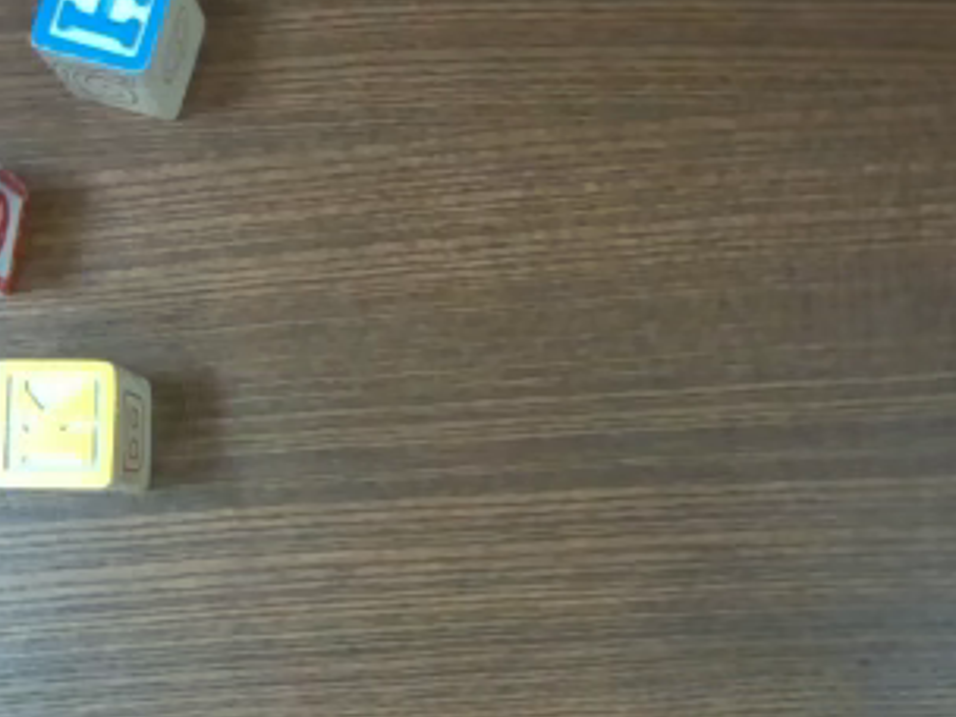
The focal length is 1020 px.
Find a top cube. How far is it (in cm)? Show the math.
Position in the image: (114, 36)
Endpoints: (42, 3), (197, 47)
Size in pixels = √((197 - 42)² + (47 - 3)²) = 161 px
Actual size ≈ 3.9 cm
Depth = focal length × actual size / size in pixels = 1020 × 3.9 / 161 = 24.7 cm
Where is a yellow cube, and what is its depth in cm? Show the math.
Position in the image: (73, 404)
Endpoints: (69, 360), (69, 489)
Size in pixels = 489 - 360 = 129 px
Actual size ≈ 3.0 cm
Depth = focal length × actual size / size in pixels = 1020 × 3.0 / 129 = 23.7 cm
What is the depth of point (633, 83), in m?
0.274
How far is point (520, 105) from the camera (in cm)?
27.4
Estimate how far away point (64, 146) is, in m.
0.276
